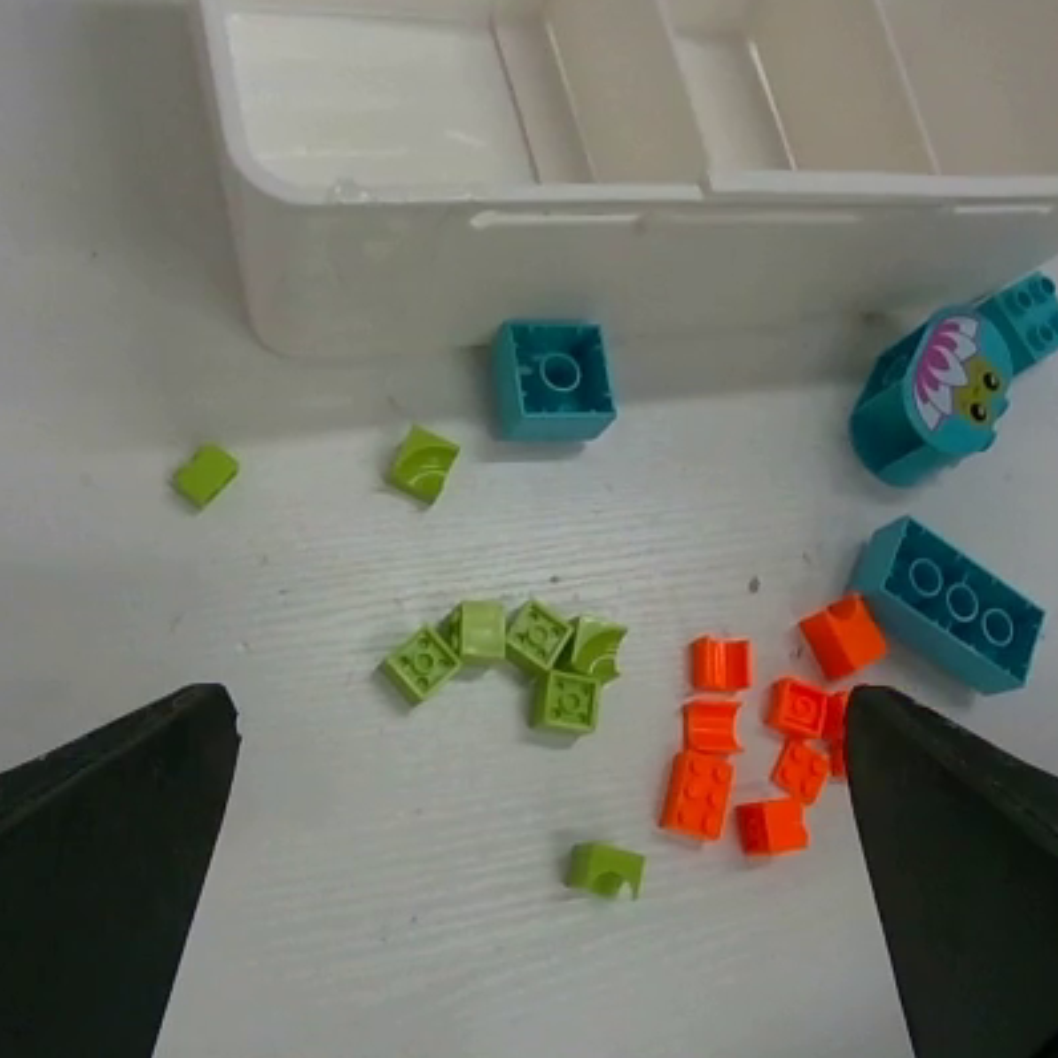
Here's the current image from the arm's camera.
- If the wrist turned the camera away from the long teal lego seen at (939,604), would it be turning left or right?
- left
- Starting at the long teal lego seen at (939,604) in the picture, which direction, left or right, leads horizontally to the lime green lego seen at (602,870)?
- left
